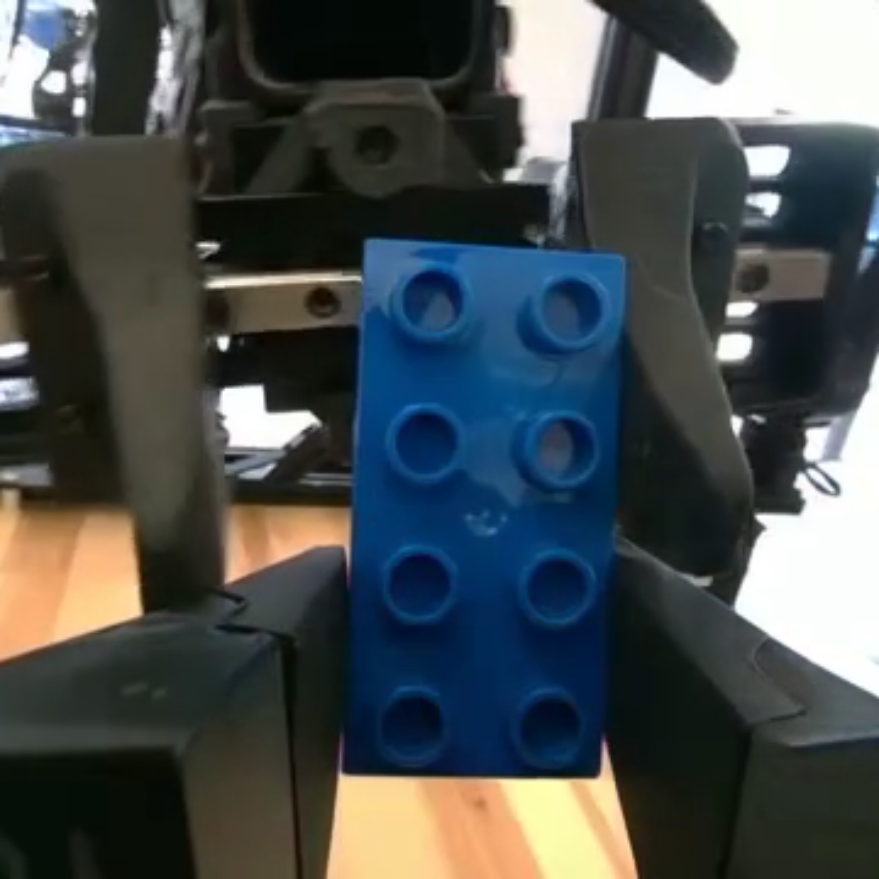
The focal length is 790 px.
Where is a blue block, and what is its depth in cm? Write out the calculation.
Pixel: (487, 501)
Endpoints: (474, 775), (497, 248)
Apparent size = √((497 − 474)² + (775 − 248)²) = 528 px
Physical size ≈ 6.2 cm
Distance = focal length × physical size ÷ apparent size = 790 × 6.2 ÷ 528 = 9.3 cm
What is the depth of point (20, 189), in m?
0.119
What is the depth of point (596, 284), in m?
0.094
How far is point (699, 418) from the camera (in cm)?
9.0
